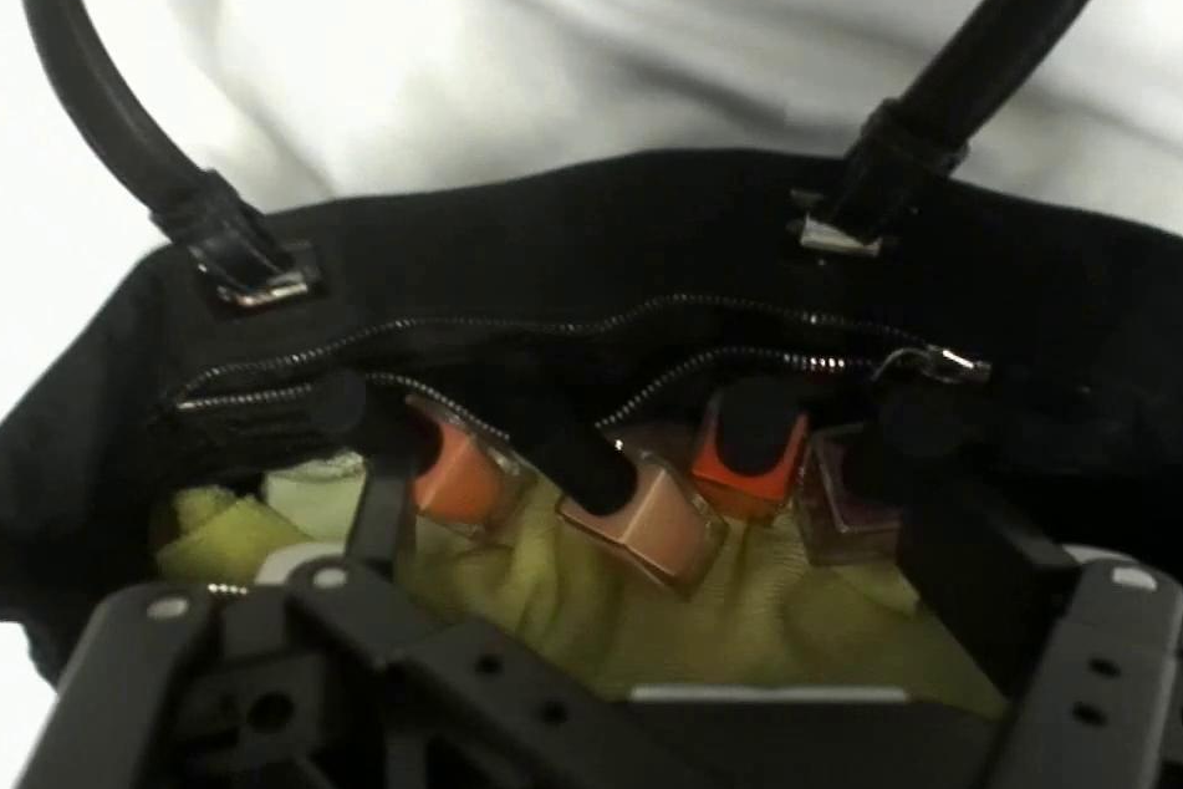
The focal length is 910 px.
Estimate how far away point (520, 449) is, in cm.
23.1
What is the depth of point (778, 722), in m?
0.092
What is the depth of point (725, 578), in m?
0.255
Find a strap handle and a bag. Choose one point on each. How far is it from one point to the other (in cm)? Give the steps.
Strap handle: at (908, 151), depth ≈ 17.8 cm
Bag: at (714, 263), depth ≈ 21.2 cm
Gap across the image ≈ 3.5 cm
Depth gap = 21.2 - 17.8 = 3.4 cm
Straight-line distance = sqrt(gap across the image^2 + depth gap^2) = sqrt(3.5^2 + 3.4^2) = 4.9 cm
